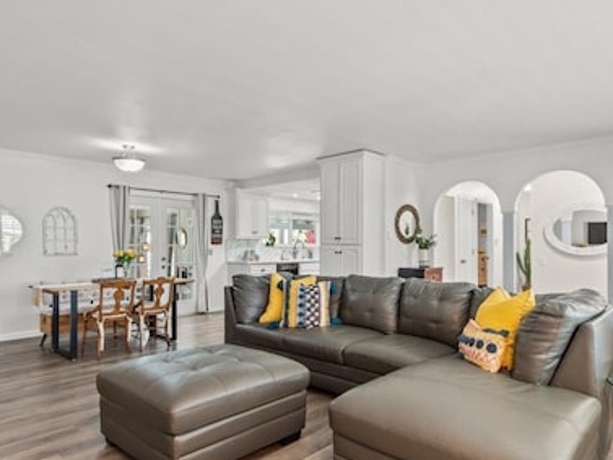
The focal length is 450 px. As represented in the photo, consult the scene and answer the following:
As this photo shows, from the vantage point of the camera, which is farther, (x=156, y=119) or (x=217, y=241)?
(x=217, y=241)

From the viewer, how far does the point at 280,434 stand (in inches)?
102

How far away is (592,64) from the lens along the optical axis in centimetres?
315

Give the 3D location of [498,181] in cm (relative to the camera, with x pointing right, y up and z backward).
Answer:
(262, 65, -610)

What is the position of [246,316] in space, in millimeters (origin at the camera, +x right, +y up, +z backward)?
(-563, -831, -4287)

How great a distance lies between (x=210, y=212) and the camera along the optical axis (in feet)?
27.3

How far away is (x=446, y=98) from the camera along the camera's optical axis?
391 cm

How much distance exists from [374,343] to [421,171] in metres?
4.21

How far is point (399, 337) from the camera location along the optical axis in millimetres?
3537

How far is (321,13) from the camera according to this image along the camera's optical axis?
2.50 m

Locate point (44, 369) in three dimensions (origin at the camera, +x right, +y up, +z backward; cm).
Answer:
(-256, -138, -444)

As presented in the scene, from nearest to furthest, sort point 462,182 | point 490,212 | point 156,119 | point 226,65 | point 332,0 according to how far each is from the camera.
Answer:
point 332,0 → point 226,65 → point 156,119 → point 462,182 → point 490,212

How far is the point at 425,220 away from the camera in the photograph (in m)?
6.92

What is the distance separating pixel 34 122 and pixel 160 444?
12.5 ft

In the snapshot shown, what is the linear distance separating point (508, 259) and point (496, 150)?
146 cm

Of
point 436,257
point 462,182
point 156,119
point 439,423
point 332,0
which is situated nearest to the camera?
point 439,423

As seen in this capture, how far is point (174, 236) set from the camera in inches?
314

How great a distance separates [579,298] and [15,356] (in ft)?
17.8

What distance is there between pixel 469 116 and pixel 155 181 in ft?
16.8

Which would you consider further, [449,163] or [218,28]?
[449,163]

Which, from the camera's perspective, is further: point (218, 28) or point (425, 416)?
point (218, 28)

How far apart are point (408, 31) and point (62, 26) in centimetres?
199

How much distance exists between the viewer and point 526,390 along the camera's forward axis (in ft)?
6.88
